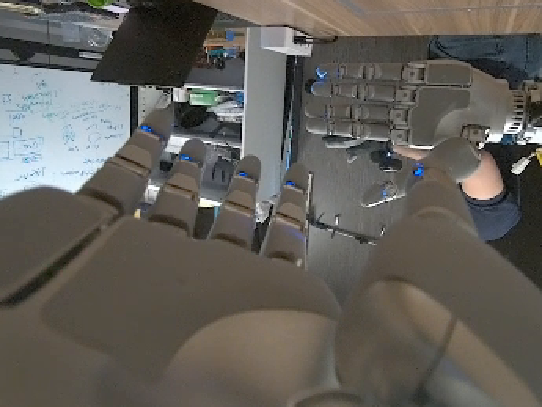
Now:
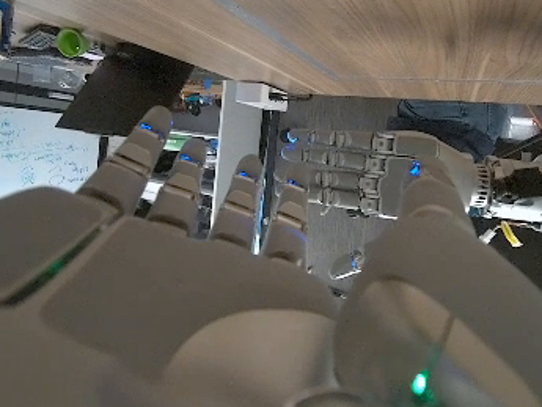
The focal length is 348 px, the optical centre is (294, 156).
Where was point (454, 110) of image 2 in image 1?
[490, 47]
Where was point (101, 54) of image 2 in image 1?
[126, 6]
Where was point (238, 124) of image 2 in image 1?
[262, 75]
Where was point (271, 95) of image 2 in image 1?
[295, 38]
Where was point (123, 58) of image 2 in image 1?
[148, 9]
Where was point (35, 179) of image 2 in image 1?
[75, 137]
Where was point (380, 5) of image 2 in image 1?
out of view
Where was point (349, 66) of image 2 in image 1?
out of view
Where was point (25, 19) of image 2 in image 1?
out of view
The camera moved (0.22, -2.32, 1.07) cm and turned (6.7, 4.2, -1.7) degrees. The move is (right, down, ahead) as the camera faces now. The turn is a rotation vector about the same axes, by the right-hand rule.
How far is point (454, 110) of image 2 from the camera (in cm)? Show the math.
Same point in image 1: (490, 47)
Lens distortion: small, but non-square pixels can throw off triangulation
Estimated depth ≈ 104.5 cm
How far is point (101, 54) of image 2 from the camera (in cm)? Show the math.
Same point in image 1: (126, 6)
Lens distortion: small, but non-square pixels can throw off triangulation
Estimated depth ≈ 84.3 cm
